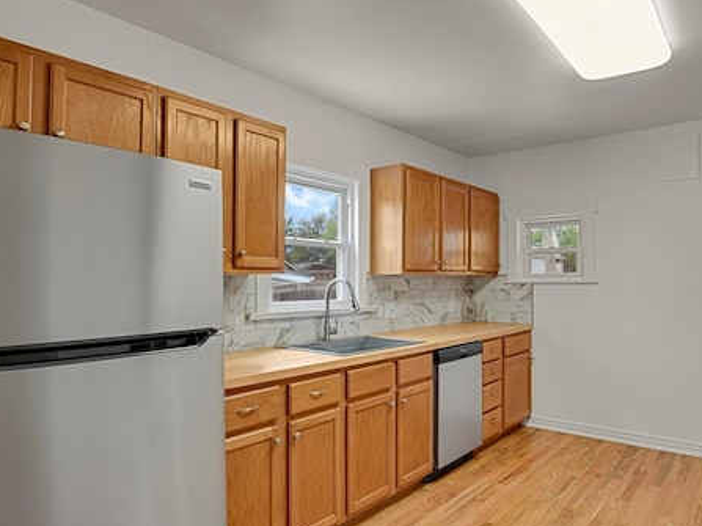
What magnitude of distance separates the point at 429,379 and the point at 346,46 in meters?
1.99

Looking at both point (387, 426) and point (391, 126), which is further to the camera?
point (391, 126)

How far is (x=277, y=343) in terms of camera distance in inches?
126

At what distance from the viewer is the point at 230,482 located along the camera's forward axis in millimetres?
2112

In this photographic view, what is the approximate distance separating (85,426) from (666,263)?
13.2ft

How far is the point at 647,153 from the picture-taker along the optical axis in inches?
159

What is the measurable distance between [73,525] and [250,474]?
849 millimetres

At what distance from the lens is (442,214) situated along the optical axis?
13.4 feet

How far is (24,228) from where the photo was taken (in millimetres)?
1385

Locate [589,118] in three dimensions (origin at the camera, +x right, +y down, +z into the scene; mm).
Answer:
(1764, -1064, 3825)

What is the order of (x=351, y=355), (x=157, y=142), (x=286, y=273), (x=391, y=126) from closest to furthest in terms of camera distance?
(x=157, y=142)
(x=351, y=355)
(x=286, y=273)
(x=391, y=126)

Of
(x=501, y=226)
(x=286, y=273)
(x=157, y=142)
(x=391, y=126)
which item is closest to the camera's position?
(x=157, y=142)

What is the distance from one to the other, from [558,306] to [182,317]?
3626 millimetres

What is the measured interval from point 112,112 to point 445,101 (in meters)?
2.13

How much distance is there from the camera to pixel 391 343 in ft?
11.5

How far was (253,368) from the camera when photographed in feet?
7.80

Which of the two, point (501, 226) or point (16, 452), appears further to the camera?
point (501, 226)

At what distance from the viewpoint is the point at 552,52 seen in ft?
8.95

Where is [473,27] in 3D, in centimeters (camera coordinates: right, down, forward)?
(58, -110, 248)

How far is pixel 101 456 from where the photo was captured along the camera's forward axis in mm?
1496

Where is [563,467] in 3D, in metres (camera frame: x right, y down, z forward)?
(1.48, 1.42, 3.55)

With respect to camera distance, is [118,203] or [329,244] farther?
[329,244]

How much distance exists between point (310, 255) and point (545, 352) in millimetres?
2368
